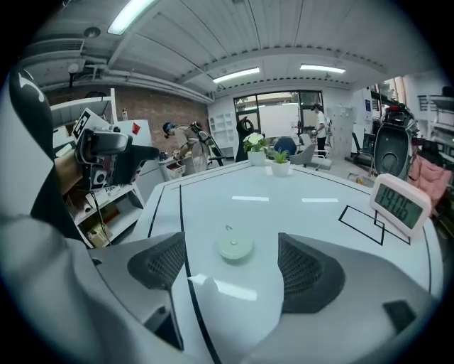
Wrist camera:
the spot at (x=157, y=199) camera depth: 32.3 centimeters
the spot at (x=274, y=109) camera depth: 343.2 centimeters
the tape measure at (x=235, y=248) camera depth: 14.2 centimeters
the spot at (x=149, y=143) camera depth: 144.6 centimeters
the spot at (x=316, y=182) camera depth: 27.7 centimeters
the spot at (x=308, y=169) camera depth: 36.6 centimeters
